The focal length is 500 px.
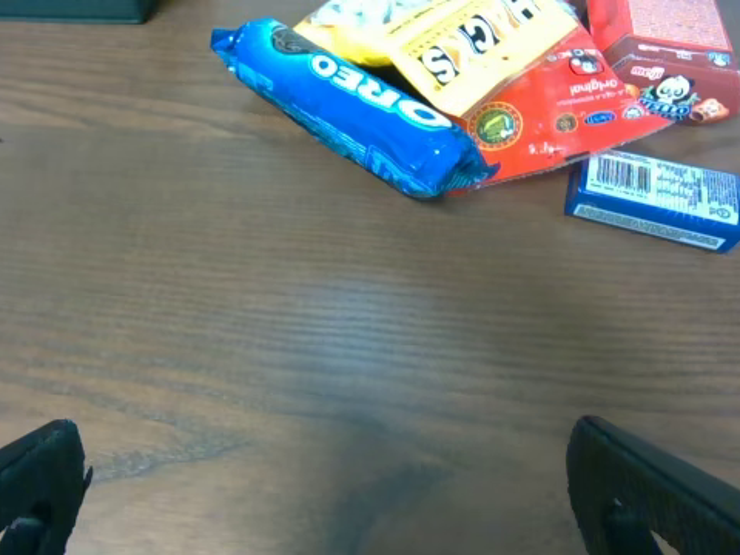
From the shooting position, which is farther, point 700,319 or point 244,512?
point 700,319

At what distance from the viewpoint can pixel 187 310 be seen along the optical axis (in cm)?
22.7

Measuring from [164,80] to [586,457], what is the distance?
0.336 metres

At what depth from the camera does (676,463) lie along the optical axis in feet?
0.255

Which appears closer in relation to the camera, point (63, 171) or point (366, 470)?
point (366, 470)

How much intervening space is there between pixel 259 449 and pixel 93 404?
0.074 metres

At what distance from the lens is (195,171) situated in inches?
10.93

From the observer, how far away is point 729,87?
0.298 m

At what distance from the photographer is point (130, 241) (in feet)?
0.812

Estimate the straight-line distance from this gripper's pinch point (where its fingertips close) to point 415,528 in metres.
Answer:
0.109

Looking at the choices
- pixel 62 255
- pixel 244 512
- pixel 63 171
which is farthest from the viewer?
pixel 63 171

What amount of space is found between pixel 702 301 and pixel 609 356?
5.9cm

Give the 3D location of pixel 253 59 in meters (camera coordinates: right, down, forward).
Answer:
(-0.069, -0.128, 0.286)

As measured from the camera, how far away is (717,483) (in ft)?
0.238

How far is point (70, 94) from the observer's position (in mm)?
311

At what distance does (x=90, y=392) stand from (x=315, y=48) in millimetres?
215

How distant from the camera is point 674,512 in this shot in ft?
0.238

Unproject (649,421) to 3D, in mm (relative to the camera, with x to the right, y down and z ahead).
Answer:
(112, 58, 214)

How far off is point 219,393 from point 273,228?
0.301 feet

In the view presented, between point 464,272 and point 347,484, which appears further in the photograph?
point 464,272

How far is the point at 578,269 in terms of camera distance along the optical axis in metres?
0.256

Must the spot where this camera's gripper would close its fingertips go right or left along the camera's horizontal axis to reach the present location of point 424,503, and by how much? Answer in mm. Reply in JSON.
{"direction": "right", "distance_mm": 30}

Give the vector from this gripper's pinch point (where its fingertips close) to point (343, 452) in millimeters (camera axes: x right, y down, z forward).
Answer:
(-1, 34, 103)

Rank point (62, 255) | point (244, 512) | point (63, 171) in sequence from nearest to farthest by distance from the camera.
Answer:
1. point (244, 512)
2. point (62, 255)
3. point (63, 171)

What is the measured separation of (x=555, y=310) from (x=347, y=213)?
0.369ft

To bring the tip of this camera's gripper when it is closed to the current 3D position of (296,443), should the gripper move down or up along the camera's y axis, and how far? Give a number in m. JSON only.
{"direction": "down", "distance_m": 0.032}

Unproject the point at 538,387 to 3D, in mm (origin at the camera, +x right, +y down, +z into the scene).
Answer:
(70, 46, 219)
